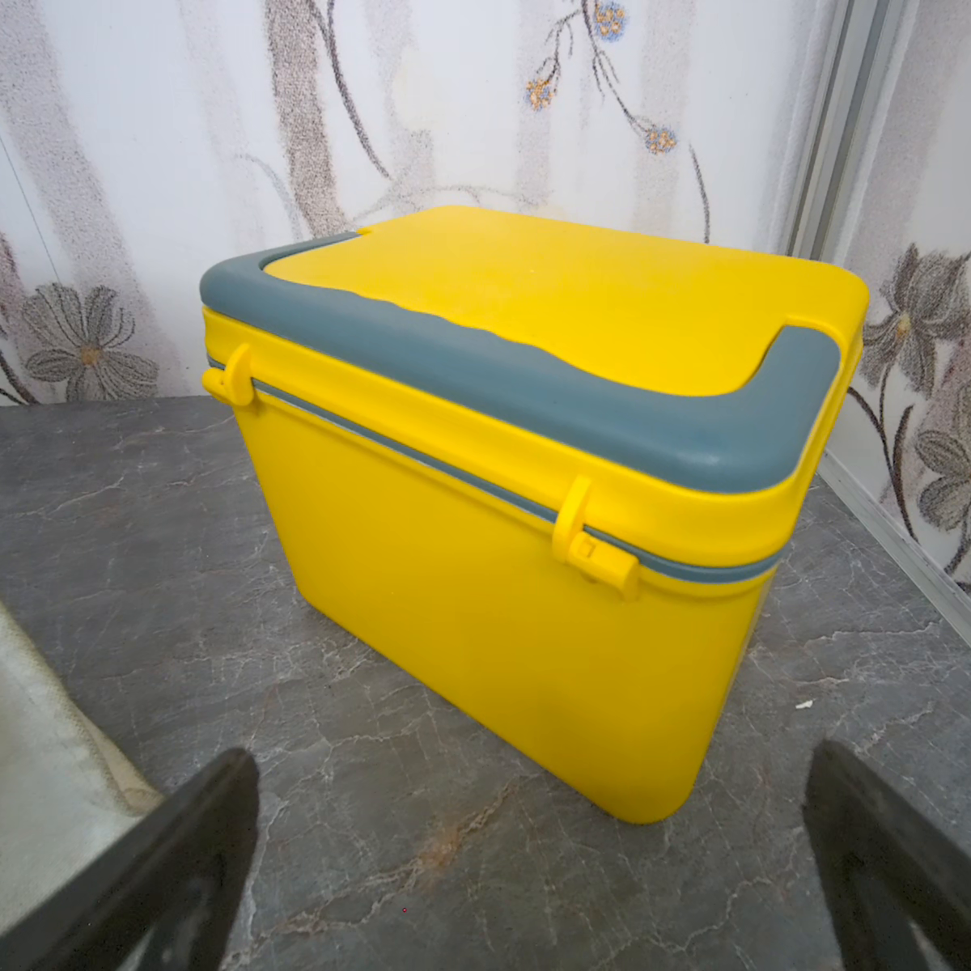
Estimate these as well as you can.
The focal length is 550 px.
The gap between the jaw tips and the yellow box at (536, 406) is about 77 mm.
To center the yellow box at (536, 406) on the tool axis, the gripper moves 2 mm to the right and 41 mm up.
